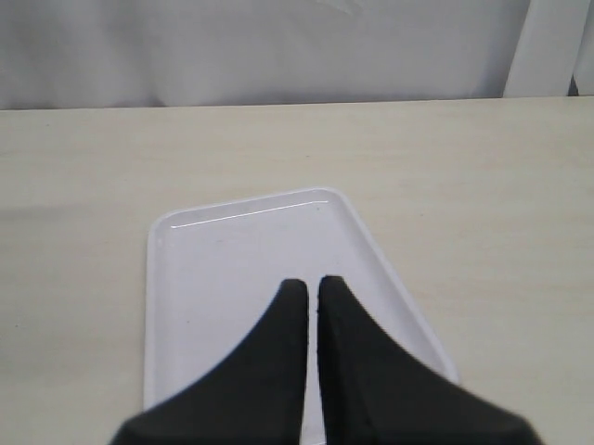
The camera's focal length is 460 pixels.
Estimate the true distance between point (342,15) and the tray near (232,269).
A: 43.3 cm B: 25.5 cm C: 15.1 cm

A: 43.3 cm

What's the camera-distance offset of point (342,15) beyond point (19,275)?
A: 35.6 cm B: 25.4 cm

B: 25.4 cm

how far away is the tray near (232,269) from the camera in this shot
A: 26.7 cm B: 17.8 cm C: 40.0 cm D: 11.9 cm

C: 40.0 cm

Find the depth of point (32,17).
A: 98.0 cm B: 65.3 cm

B: 65.3 cm

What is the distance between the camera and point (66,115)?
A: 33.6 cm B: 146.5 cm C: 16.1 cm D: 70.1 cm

D: 70.1 cm

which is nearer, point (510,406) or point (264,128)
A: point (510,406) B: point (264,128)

A: point (510,406)

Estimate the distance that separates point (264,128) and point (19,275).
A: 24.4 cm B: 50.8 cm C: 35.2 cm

C: 35.2 cm

